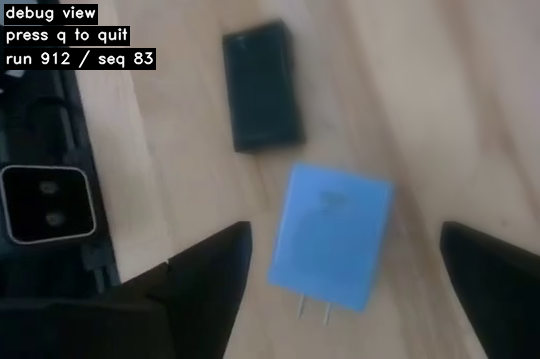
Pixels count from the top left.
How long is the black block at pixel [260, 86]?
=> 6.0 centimeters
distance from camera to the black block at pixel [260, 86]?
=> 15.9 centimeters
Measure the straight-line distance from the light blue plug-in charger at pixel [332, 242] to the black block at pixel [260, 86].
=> 8.2 centimeters
